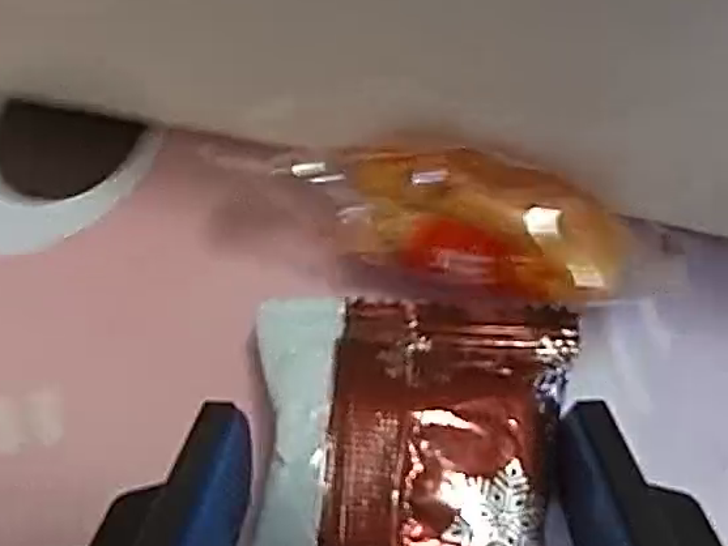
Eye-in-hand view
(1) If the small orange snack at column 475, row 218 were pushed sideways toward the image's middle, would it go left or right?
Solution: left
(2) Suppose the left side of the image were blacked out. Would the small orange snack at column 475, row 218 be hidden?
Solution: no
